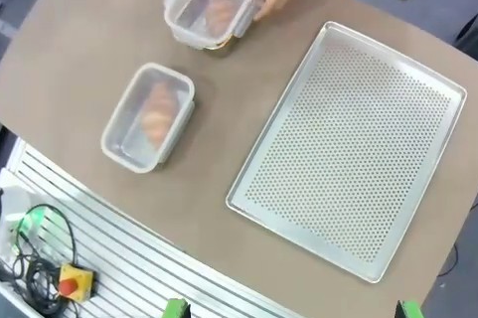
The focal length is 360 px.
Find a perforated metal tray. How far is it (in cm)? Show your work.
Position in the image: (334, 177)
Endpoints: (274, 110), (426, 189)
Span in the image = √((426 − 274)² + (189 − 110)²) = 171 px
Actual span ≈ 30.8 cm
Depth = focal length × actual span / span in the image = 360 × 30.8 / 171 = 64.8 cm
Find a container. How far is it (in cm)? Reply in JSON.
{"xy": [150, 116], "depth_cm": 60.8}
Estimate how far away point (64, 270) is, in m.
0.725
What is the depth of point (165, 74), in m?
0.612
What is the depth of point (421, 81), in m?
0.633
